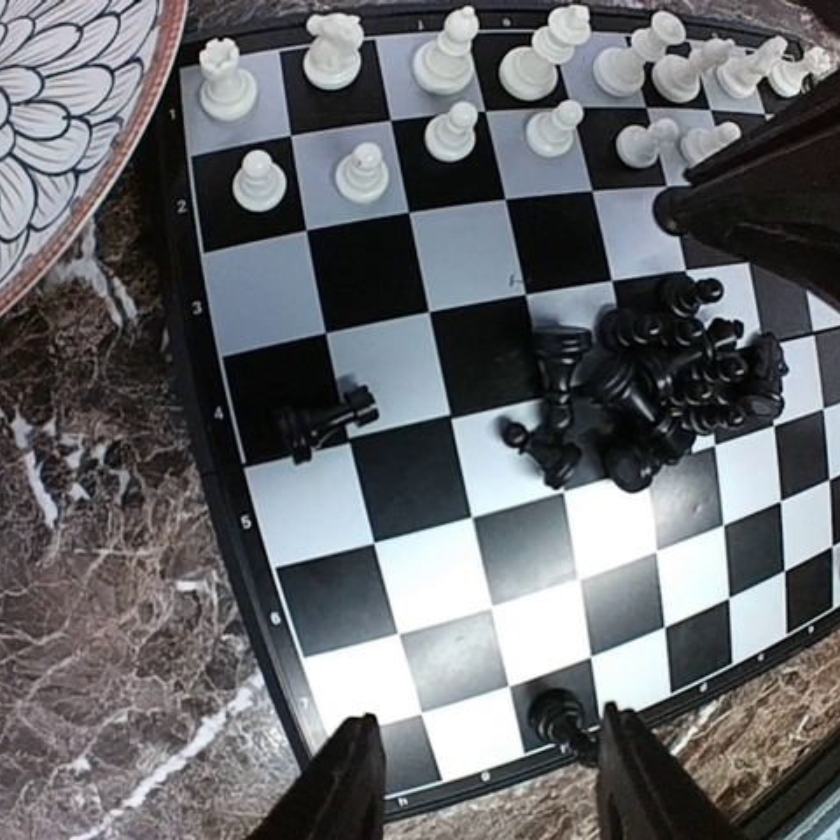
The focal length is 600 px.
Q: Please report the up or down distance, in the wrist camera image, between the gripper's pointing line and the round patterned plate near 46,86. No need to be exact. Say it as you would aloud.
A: up thirteen centimetres
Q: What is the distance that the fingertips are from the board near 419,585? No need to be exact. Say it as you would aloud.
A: nine centimetres
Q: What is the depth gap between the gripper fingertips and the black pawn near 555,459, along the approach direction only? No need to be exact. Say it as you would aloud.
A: ten centimetres
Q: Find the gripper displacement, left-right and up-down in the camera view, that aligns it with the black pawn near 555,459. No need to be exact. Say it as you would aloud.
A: right two centimetres, then up zero centimetres
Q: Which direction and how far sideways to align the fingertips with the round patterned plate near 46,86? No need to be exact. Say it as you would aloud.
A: left fifteen centimetres
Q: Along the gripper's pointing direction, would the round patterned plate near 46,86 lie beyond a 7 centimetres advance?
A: yes
